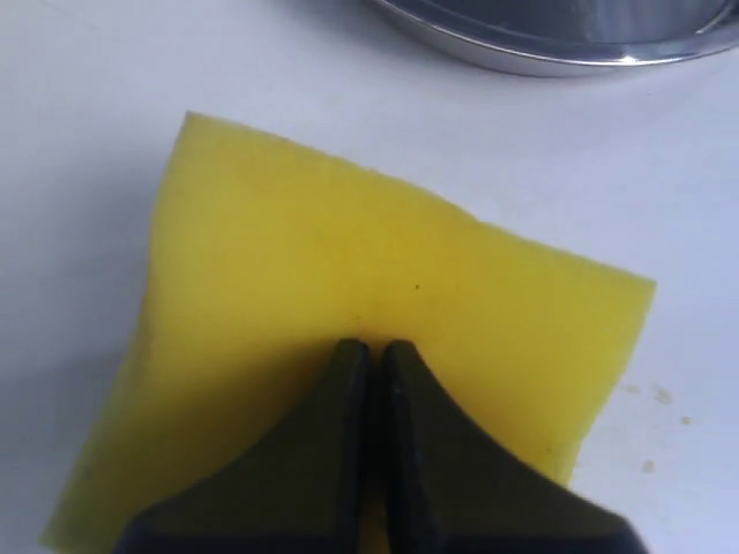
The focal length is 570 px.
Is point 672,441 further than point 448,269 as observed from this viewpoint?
Yes

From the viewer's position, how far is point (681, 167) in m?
0.207

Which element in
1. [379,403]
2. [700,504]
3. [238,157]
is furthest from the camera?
[700,504]

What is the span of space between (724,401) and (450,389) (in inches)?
4.28

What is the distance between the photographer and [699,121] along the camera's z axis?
214mm

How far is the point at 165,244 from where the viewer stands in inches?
4.99

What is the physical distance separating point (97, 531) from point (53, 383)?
6.7 centimetres

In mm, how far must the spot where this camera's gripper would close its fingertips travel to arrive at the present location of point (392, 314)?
23

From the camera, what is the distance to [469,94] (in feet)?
0.688

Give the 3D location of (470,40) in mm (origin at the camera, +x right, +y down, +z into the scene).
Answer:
(34, -71, 190)

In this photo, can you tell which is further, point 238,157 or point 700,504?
point 700,504

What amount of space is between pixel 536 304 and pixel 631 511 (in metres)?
0.079

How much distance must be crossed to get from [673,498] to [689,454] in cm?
1.4

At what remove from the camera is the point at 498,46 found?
0.620 feet

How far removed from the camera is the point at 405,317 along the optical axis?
132 mm

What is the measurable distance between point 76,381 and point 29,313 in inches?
1.02

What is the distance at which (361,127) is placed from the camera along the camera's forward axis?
20.2 centimetres

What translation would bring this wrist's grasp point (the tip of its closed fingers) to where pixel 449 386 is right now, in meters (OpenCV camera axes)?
(0.017, -0.004, 0.009)

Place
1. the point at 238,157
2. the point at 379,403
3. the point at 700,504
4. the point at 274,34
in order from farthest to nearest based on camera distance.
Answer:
the point at 274,34
the point at 700,504
the point at 238,157
the point at 379,403

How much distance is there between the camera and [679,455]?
17.5 centimetres

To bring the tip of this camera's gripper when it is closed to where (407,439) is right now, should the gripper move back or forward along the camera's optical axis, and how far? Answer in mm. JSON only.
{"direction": "back", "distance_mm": 41}

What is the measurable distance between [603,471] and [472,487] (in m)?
0.128

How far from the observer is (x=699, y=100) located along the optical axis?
0.711 feet

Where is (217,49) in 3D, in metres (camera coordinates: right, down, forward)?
(-0.055, -0.074, 0.207)

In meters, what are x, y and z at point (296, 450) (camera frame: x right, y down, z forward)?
(-0.010, 0.026, 0.075)

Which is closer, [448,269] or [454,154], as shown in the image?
[448,269]

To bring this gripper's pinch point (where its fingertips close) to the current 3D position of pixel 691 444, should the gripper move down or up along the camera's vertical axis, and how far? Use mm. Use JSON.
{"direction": "down", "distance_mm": 25}
